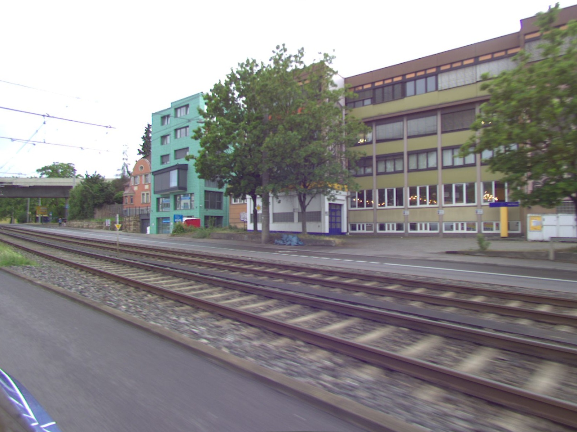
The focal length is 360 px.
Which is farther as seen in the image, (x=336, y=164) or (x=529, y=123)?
(x=336, y=164)

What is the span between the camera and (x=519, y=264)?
13.7 m

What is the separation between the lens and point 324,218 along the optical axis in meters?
33.5

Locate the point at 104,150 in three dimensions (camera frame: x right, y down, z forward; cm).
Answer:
(-1145, -395, 2290)

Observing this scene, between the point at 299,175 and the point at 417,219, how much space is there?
13269 millimetres

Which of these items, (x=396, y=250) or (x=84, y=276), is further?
(x=396, y=250)

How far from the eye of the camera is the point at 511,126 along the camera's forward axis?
579 inches

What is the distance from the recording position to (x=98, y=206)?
6624 centimetres

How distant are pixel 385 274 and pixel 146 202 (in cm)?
6147

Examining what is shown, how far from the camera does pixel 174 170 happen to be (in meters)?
48.3

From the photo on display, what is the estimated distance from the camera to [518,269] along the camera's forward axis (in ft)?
41.7

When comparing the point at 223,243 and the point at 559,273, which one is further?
the point at 223,243

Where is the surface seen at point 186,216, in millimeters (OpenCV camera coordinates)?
(-13646, 57, 48860)

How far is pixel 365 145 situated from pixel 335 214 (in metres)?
7.58

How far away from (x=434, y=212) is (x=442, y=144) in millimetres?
5910

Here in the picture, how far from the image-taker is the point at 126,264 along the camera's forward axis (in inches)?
514

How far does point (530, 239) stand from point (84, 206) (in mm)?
68006

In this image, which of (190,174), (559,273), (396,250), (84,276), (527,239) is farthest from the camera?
(190,174)

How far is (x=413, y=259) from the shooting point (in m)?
17.0

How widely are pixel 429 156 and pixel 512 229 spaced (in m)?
9.14

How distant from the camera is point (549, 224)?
2391 centimetres

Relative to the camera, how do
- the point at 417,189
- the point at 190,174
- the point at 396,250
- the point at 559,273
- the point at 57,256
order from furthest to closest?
the point at 190,174 > the point at 417,189 > the point at 396,250 > the point at 57,256 > the point at 559,273

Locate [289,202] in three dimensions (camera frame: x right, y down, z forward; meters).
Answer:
(0.09, -1.33, 36.06)
